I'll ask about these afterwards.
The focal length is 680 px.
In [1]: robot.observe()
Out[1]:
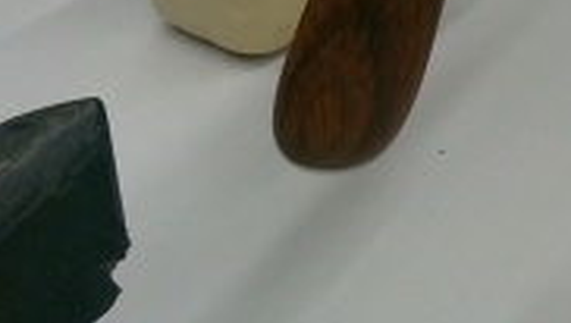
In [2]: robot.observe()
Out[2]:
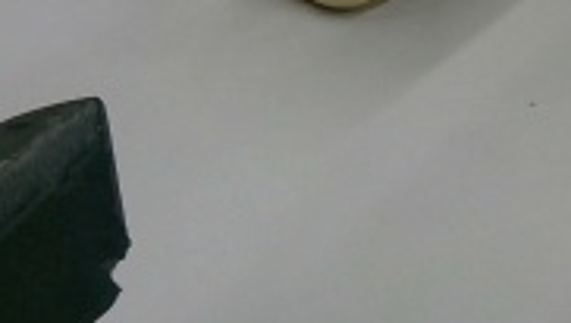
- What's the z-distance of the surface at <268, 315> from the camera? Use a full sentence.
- The estimated depth of the surface at <268, 315> from the camera is 197 mm.
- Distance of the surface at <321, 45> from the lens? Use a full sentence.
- The distance between the lens and the surface at <321, 45> is 300 mm.
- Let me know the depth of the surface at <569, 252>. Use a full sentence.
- The surface at <569, 252> appears at a camera distance of 198 mm.
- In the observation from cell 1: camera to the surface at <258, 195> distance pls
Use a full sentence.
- The camera is separated from the surface at <258, 195> by 257 mm.
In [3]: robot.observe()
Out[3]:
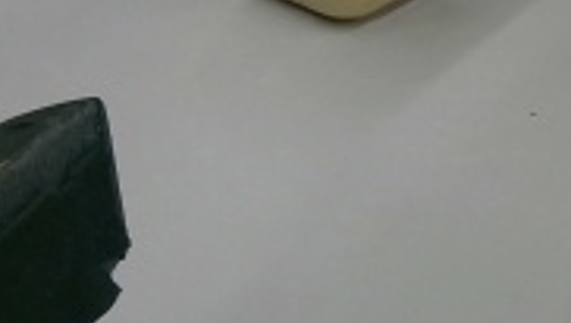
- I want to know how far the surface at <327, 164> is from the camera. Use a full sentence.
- In this image, the depth of the surface at <327, 164> is roughly 248 mm.
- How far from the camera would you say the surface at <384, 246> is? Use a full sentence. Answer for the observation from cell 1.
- Seen from the camera, the surface at <384, 246> lies at a depth of 231 mm.
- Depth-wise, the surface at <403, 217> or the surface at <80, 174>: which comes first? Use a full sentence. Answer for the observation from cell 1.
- Between the surface at <80, 174> and the surface at <403, 217>, the nearer to the camera turns out to be the surface at <80, 174>.
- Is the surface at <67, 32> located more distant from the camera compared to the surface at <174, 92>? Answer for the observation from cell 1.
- Yes
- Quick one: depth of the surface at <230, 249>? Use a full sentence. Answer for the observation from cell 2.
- The z-distance from the camera to the surface at <230, 249> is 218 mm.
